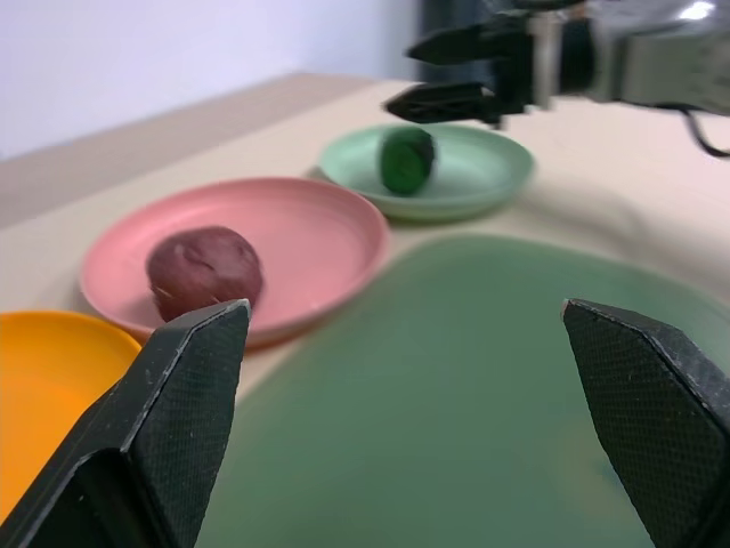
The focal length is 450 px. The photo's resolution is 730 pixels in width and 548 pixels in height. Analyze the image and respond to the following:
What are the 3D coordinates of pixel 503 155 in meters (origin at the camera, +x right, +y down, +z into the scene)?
(0.133, -0.115, 0.434)

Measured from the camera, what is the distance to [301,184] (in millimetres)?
372

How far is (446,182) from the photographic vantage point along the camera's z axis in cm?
41.1

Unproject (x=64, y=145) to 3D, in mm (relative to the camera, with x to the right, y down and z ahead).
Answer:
(-380, -164, 564)

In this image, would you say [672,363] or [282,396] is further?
[282,396]

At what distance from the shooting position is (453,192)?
0.392 metres

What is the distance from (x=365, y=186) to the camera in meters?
0.402

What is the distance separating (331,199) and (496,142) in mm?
198

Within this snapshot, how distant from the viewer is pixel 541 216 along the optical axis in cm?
35.5

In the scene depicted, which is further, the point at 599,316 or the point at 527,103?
the point at 527,103

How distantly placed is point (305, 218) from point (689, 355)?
1.014 ft

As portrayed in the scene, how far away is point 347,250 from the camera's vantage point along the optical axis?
31.3 cm

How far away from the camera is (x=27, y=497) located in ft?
0.173

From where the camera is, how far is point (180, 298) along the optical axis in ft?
0.755

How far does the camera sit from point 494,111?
0.980 feet

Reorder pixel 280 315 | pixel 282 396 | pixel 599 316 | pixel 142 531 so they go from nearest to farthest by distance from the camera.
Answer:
pixel 142 531, pixel 599 316, pixel 282 396, pixel 280 315

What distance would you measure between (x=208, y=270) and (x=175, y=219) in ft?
0.454

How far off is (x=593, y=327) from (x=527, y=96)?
0.847ft

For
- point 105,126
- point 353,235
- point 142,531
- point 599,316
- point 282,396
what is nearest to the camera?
point 142,531

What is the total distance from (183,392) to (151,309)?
0.219 metres

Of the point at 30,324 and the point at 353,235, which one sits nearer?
the point at 30,324

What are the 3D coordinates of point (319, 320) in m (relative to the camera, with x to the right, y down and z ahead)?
(-0.026, 0.026, 0.260)

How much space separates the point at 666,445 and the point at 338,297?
191 mm
